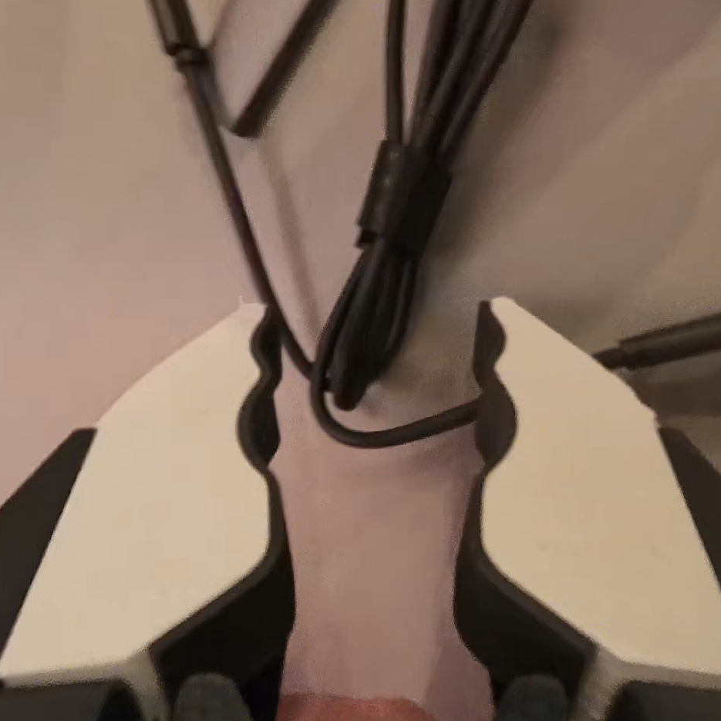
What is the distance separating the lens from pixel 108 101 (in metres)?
0.191

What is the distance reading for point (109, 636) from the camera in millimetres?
65

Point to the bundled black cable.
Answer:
(426, 131)

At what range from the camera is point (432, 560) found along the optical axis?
0.171m

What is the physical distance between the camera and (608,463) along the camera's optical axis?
8.4cm

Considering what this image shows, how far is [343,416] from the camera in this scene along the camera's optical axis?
17.6cm

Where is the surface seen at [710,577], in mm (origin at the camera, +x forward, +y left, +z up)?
(69, -39, -25)

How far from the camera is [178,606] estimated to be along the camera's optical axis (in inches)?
2.65

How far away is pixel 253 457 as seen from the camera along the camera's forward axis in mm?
94

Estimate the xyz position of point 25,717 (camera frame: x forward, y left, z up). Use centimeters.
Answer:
(5.9, 3.1, -3.3)

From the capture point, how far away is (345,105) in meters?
0.168
